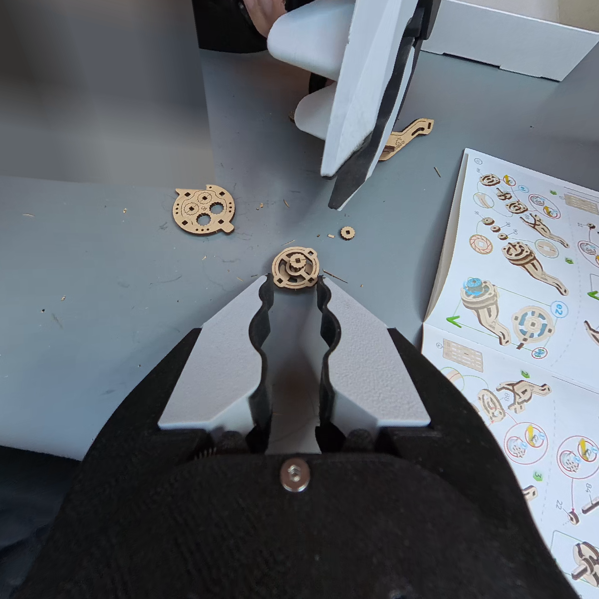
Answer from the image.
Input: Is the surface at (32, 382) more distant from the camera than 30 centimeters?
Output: No.
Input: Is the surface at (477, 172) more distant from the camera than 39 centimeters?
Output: No.
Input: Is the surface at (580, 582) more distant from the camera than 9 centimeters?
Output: Yes.
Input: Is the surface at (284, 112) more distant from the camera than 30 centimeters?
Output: No.
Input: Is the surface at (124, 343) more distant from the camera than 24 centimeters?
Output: No.
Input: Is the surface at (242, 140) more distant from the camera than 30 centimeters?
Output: No.
